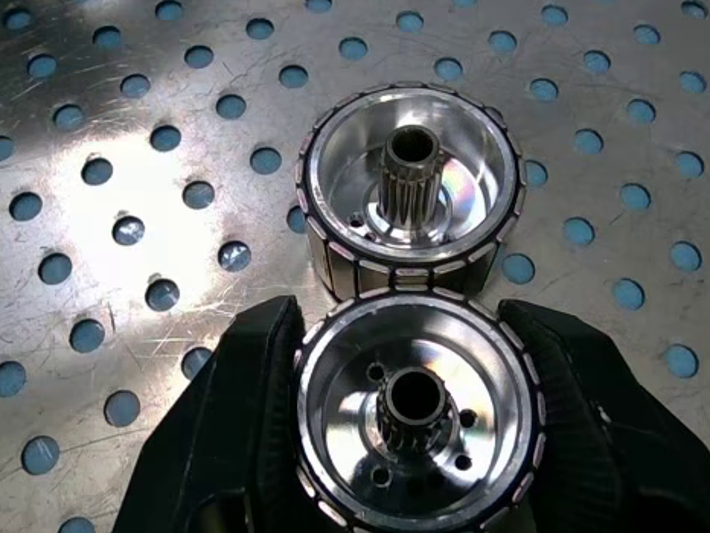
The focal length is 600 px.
(1) Depth comparison between pixel column 55, row 227 and the metal roller at column 418, row 408: which is farther? Reply in plain English.
Solution: The farther one is pixel column 55, row 227.
(2) How much is the distance from the metal roller at column 418, row 408 to pixel column 55, row 227? Reply in plain English.
Solution: It comes to 7.9 centimetres.
(3) How far off is pixel column 587, row 200 from whoever took this picture? Reply in plain English.
Solution: Close to 12.4 centimetres.
(4) What's the camera depth reading for pixel column 83, row 163? Reply in plain English.
Solution: 12.1 centimetres.
(5) Checking: how far is pixel column 46, row 314 from my camera right now? Reply in plain English.
Solution: I'd estimate 10.9 centimetres.
